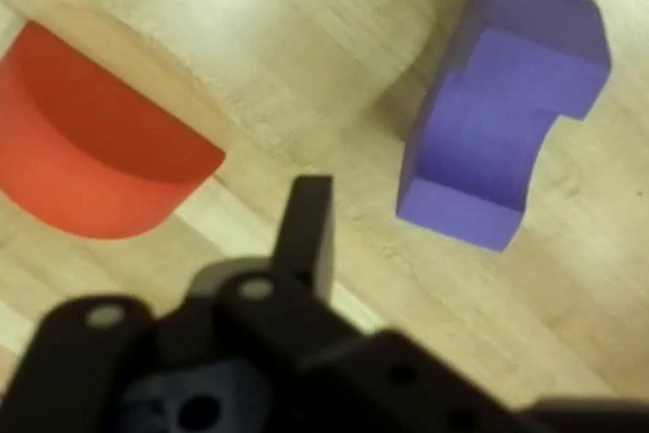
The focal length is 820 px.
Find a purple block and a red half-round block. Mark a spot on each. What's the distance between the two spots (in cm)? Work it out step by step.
Purple block: pixel (479, 135), depth ≈ 24.3 cm
Red half-round block: pixel (86, 164), depth ≈ 25.4 cm
Offset in the image plane ≈ 12.1 cm
Depth offset = 25.4 - 24.3 = 1.1 cm
Distance = sqrt(offset in the image plane^2 + depth offset^2) = sqrt(12.1^2 + 1.1^2) = 12.1 cm
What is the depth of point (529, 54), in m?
0.217
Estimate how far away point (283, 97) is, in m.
0.280
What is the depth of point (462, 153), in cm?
24.5
